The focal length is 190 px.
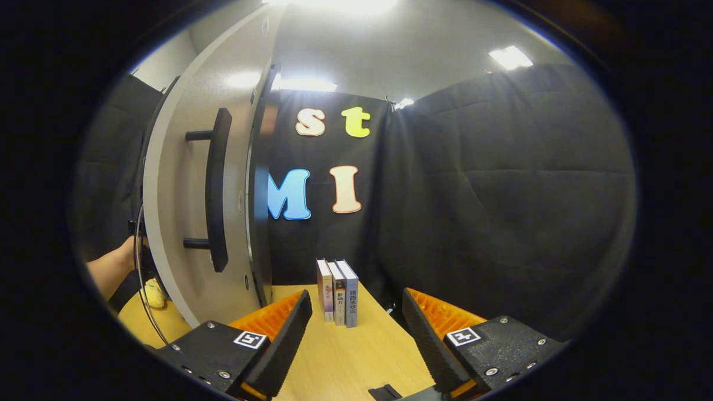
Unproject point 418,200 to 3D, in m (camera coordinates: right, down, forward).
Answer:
(0.298, -0.003, 0.865)

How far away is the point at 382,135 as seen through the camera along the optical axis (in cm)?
115.8

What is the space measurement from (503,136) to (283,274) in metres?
1.289

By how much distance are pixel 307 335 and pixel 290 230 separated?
625 millimetres

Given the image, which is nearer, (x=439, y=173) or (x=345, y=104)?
(x=439, y=173)

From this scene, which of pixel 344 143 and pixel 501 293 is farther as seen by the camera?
pixel 344 143

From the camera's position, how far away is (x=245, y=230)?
0.417 m

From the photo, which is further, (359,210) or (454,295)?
(359,210)

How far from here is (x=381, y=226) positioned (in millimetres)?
1064

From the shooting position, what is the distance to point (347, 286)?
529 mm

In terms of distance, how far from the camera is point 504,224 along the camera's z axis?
0.504 m

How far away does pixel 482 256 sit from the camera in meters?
0.553

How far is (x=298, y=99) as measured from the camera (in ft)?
3.370

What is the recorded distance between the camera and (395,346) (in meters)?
0.422

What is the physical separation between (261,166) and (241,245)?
0.268 meters

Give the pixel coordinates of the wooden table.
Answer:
(330,357)

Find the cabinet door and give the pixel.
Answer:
(177,186)

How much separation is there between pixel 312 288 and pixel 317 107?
1.211 m

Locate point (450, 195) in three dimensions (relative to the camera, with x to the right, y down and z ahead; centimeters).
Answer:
(39.5, -2.7, 72.0)
